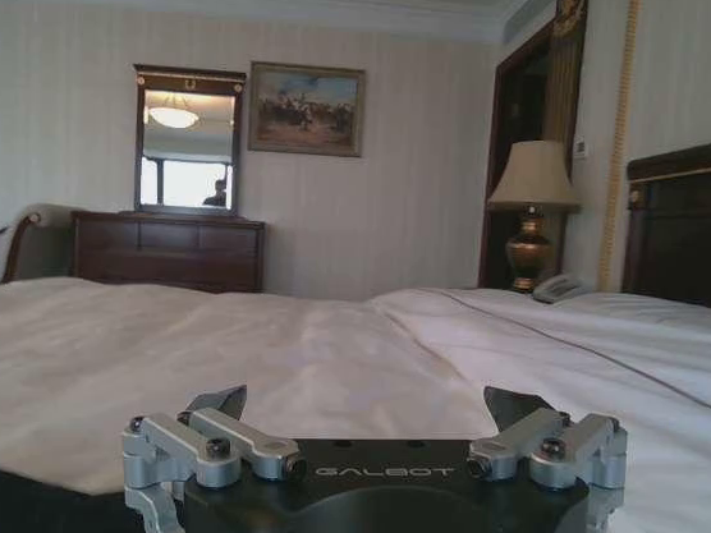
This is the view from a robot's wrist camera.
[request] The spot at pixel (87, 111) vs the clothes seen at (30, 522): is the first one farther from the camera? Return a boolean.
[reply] True
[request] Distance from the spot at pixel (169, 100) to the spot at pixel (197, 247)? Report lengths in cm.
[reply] About 113.5 cm.
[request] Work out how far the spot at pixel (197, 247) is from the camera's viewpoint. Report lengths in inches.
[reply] About 121.7 in.
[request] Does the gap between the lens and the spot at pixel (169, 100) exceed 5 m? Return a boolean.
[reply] False
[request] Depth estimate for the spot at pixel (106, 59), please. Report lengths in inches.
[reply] About 134.9 in.
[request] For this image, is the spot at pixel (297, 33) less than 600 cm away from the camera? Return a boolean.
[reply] True
